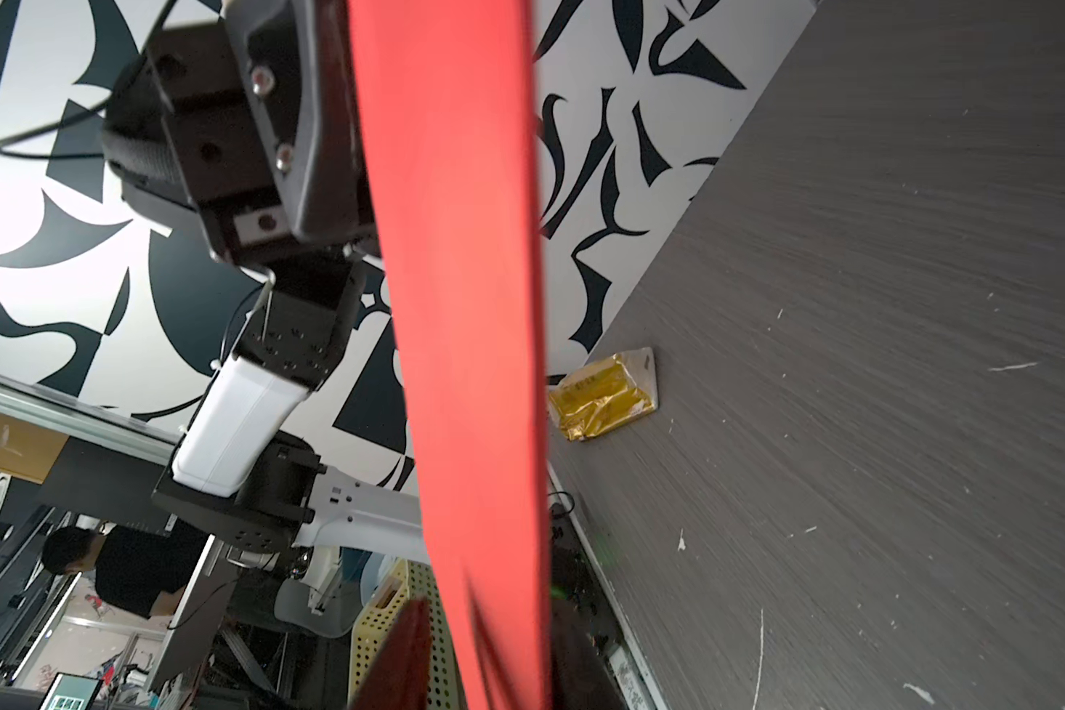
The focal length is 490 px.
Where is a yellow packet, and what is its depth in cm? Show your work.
Position in the image: (605, 394)
Endpoints: (593, 363), (621, 425)
Apparent span = sqrt((621 - 593)^2 + (425 - 363)^2) = 68 px
Real span: about 8.4 cm
Distance from the camera = focal length * real span / apparent span = 490 * 8.4 / 68 = 60.5 cm
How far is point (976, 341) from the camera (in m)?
0.361
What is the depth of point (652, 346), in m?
0.672
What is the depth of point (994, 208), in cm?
38.4
